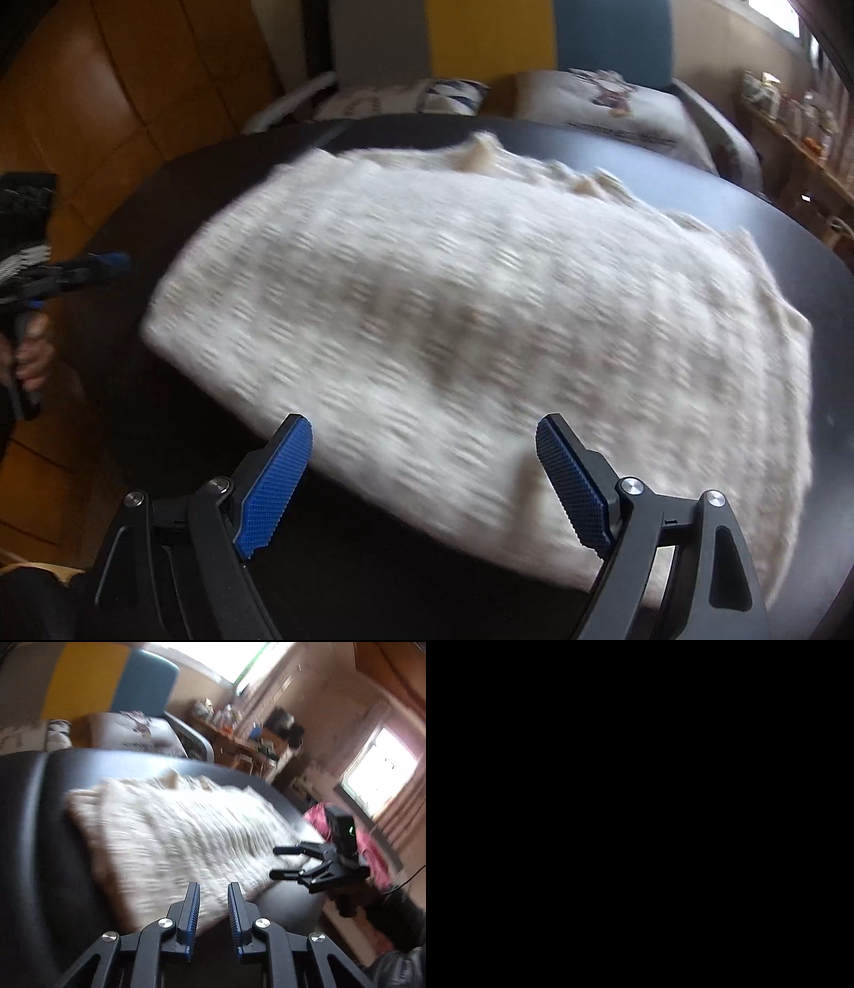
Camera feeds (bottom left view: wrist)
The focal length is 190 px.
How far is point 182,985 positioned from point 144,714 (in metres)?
1.165

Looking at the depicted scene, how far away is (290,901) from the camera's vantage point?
288 millimetres

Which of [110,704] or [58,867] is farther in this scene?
[110,704]

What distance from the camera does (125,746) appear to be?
0.721 meters

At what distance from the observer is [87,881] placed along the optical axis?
0.485 feet

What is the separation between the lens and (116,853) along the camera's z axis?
0.159 m

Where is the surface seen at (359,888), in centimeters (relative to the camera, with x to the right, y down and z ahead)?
(24.4, 11.3, 21.6)

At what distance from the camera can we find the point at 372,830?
2.029 m

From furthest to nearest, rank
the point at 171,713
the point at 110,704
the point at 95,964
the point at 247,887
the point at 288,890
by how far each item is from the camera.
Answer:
the point at 171,713, the point at 110,704, the point at 288,890, the point at 247,887, the point at 95,964

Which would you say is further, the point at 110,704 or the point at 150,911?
the point at 110,704

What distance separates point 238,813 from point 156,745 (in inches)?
27.67

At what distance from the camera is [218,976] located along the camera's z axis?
5.32 inches

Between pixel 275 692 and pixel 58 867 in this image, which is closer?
pixel 58 867

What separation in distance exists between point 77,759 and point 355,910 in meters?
0.593

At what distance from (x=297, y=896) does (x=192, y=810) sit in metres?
0.263

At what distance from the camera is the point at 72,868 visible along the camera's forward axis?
146mm

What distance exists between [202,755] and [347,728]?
8.744 ft

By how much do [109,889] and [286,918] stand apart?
26.3cm

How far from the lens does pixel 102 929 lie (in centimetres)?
12.2

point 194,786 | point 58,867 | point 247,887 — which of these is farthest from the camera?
point 194,786

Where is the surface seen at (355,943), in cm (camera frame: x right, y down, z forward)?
(105.3, 88.3, 78.5)

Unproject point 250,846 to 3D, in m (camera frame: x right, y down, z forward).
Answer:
(0.060, 0.049, 0.285)

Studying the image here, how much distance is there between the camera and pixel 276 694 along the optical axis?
1514 mm
